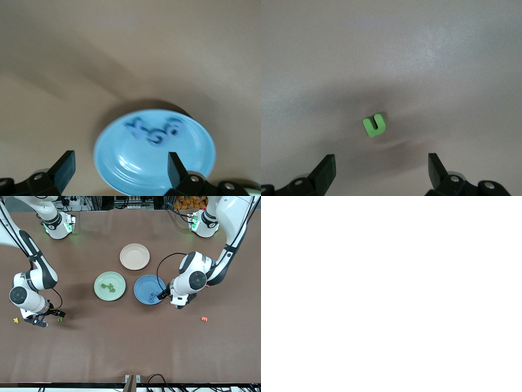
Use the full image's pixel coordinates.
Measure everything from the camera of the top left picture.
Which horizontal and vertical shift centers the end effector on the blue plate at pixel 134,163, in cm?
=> The offset is 1.6 centimeters right and 6.9 centimeters down.
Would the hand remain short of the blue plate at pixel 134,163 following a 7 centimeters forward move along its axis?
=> Yep
